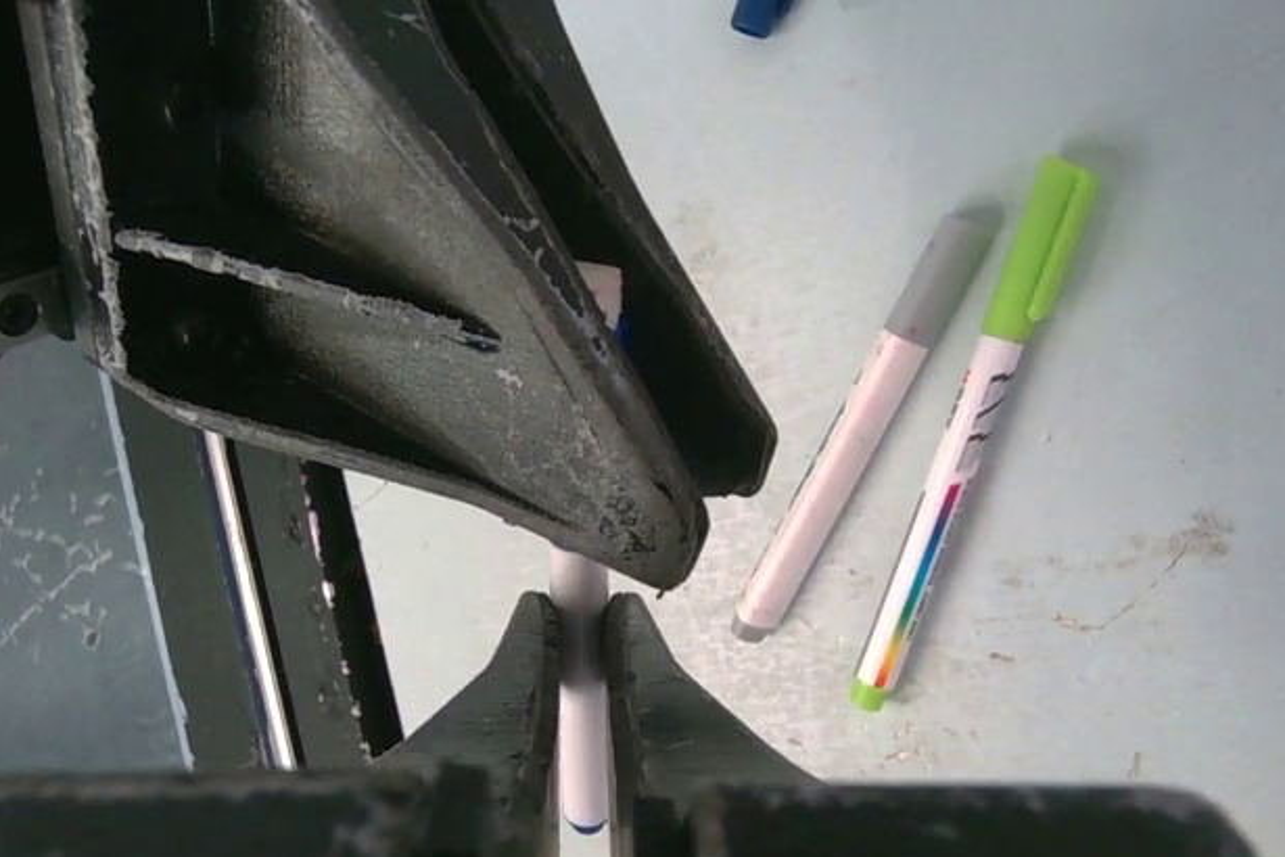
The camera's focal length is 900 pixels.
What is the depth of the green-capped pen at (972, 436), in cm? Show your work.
Actual size ≈ 13.7 cm
Endpoints: (871, 708), (1073, 166)
Size in the image = √((1073 - 871)² + (708 - 166)²) = 578 px
Distance from the camera = focal length × actual size / size in the image = 900 × 13.7 / 578 = 21.3 cm
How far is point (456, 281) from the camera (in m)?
0.10
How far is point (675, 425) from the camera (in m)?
0.12
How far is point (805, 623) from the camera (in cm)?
25.2
